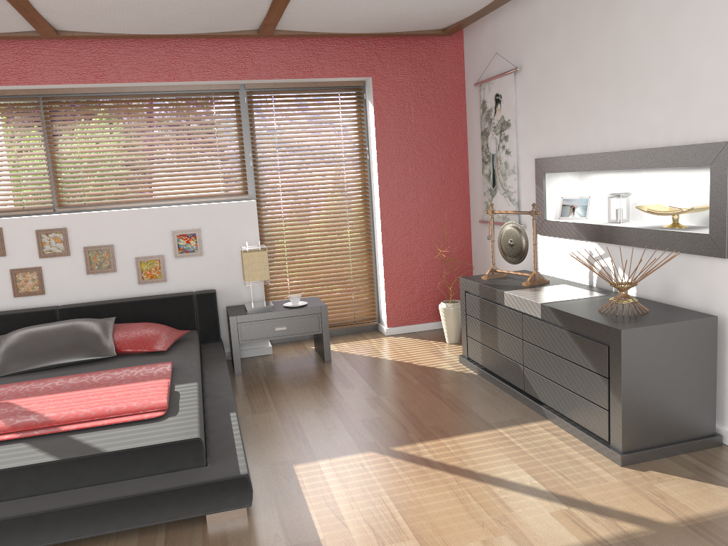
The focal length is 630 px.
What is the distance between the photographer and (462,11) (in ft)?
13.5

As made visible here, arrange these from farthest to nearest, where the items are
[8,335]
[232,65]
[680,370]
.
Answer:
1. [232,65]
2. [8,335]
3. [680,370]

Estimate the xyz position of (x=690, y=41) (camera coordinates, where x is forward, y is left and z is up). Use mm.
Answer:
(2877, -1491, 1056)

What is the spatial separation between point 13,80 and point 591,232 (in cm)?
396

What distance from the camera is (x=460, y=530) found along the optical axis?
7.68ft

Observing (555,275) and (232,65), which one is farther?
(232,65)

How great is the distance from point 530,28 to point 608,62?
886mm

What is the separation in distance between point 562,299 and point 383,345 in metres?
1.92

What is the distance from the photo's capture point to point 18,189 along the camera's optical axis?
15.1 ft

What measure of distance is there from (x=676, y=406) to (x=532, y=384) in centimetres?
81

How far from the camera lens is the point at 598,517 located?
2366 millimetres

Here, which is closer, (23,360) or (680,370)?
(680,370)

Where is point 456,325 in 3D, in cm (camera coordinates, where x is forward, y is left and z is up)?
(485, -71, -41)

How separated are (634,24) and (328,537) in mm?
2849

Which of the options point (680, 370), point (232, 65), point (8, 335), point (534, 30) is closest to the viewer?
point (680, 370)

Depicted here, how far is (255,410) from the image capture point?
3.73m

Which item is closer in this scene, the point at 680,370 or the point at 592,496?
the point at 592,496

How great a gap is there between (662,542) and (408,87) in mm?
3835

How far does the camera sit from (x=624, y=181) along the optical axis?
3.79 m

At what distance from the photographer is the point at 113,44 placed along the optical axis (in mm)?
4475

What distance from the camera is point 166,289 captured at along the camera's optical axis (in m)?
4.69

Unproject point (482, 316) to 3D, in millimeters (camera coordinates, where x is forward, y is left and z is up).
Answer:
(4014, -754, -278)

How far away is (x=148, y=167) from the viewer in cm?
481
